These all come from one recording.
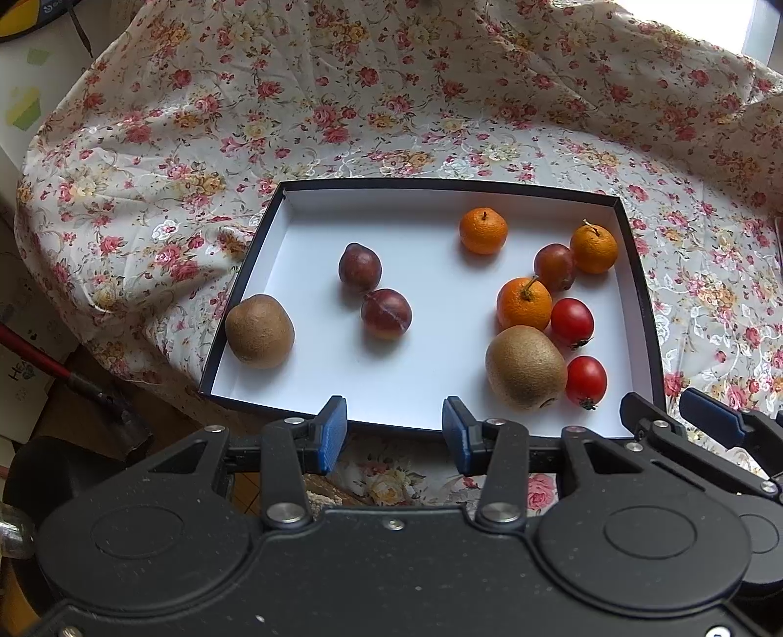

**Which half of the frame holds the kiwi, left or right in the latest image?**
left

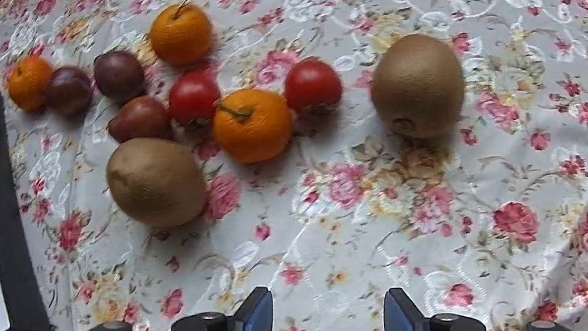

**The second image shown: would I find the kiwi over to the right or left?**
right

